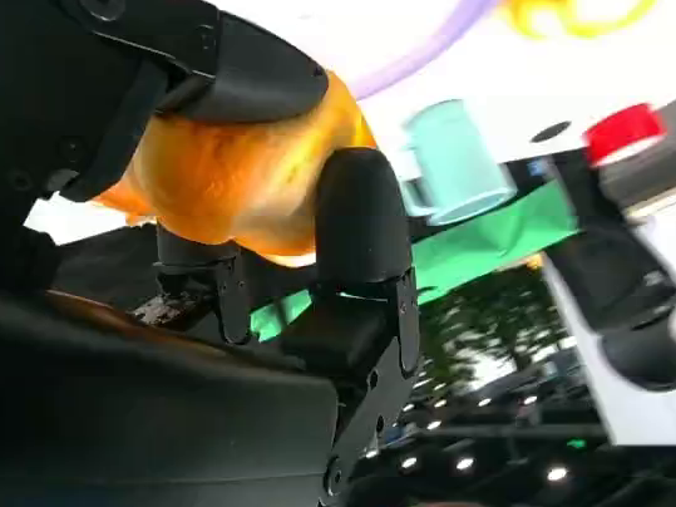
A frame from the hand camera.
Need the closer of the point at 652,35 and the point at 646,116 to the camera.
[A] the point at 652,35 [B] the point at 646,116

A

What distance separates the point at 652,180 from the camera?
[A] 104.9 centimetres [B] 195.5 centimetres [C] 678.7 centimetres [D] 364.3 centimetres

B

What is the depth value of the point at 393,82?
[A] 20.3 centimetres [B] 32.7 centimetres

B

